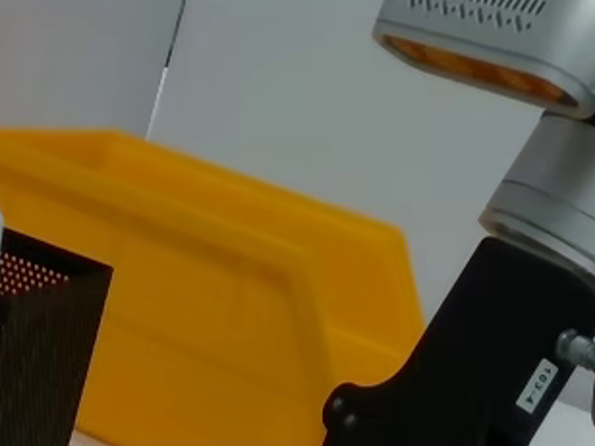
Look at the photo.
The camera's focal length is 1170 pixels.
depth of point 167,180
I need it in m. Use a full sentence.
The estimated depth of point 167,180 from the camera is 0.651 m.
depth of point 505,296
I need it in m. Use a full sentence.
The estimated depth of point 505,296 from the camera is 0.402 m.
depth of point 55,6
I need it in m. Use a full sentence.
The estimated depth of point 55,6 from the camera is 0.766 m.
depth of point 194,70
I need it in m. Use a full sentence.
The estimated depth of point 194,70 from the camera is 0.944 m.
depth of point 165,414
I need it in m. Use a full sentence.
The estimated depth of point 165,414 from the camera is 0.524 m.
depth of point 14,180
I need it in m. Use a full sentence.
The estimated depth of point 14,180 from the camera is 0.537 m.
